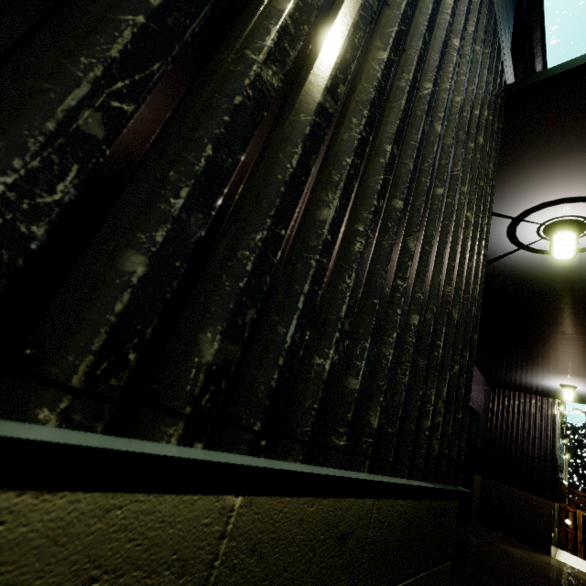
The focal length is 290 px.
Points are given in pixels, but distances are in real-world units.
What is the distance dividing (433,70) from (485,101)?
116cm

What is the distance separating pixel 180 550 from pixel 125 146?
24.4 inches

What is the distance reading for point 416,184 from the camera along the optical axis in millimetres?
1168

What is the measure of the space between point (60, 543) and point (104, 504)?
0.17ft

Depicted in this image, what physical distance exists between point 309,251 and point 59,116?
0.48 meters

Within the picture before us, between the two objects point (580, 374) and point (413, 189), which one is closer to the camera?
point (413, 189)

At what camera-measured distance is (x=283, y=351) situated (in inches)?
24.8

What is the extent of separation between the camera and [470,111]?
1.79 meters

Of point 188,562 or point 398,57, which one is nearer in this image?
point 188,562

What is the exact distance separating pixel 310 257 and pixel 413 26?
3.75 feet

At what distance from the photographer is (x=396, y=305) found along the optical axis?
3.41 ft

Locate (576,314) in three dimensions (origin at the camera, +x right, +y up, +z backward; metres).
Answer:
(5.39, -0.41, -5.57)

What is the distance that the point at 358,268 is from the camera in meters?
0.85

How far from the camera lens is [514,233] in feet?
14.0

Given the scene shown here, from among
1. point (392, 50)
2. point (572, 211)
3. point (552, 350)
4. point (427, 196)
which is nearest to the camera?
point (392, 50)

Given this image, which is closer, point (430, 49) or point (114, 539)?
point (114, 539)

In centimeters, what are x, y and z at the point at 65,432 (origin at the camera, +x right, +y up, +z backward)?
(-27, -17, -35)

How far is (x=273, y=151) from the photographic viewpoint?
609 mm

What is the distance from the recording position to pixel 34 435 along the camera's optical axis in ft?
1.01

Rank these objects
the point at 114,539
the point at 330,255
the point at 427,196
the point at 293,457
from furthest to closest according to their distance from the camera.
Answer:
the point at 427,196
the point at 330,255
the point at 293,457
the point at 114,539

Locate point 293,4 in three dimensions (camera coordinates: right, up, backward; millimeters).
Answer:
(1, 643, -652)

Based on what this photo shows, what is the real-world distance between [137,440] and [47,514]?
112 mm

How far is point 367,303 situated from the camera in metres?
0.89
